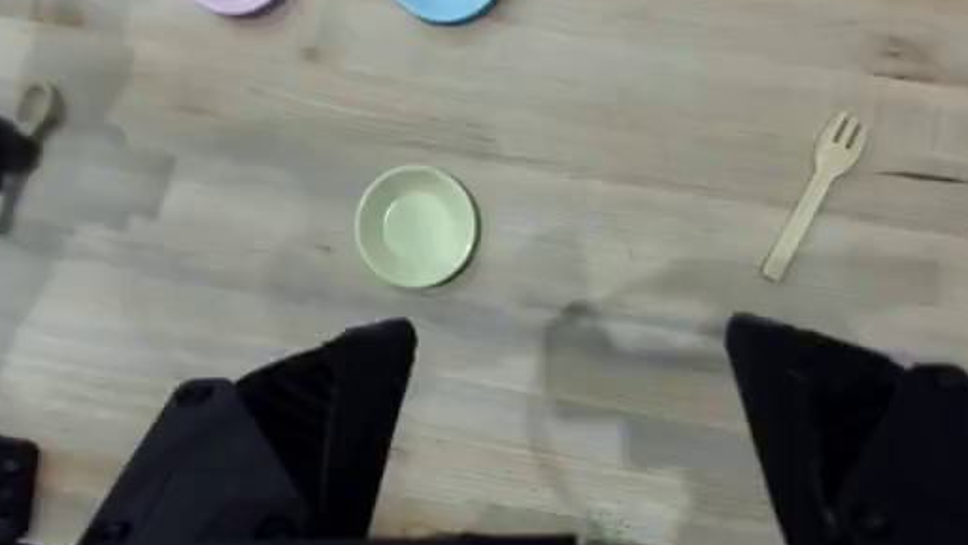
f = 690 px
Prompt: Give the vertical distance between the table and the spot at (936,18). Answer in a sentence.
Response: Its height is 0.0 centimetres.

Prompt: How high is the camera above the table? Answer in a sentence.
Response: It's 44.6 centimetres up.

